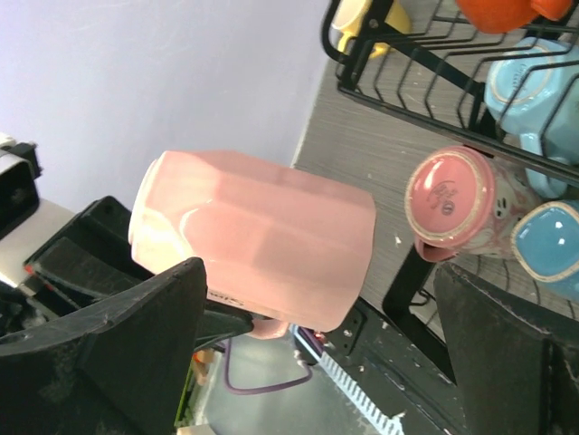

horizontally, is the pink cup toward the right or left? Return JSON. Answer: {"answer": "right"}
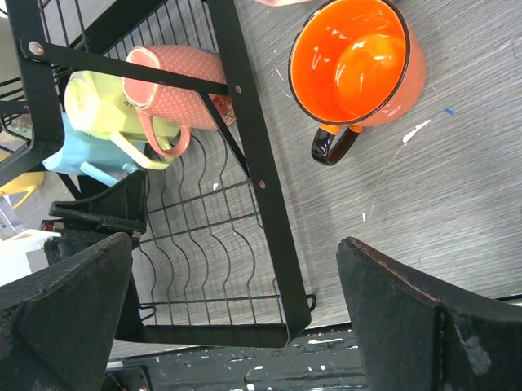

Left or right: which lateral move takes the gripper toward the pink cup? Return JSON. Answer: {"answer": "left"}
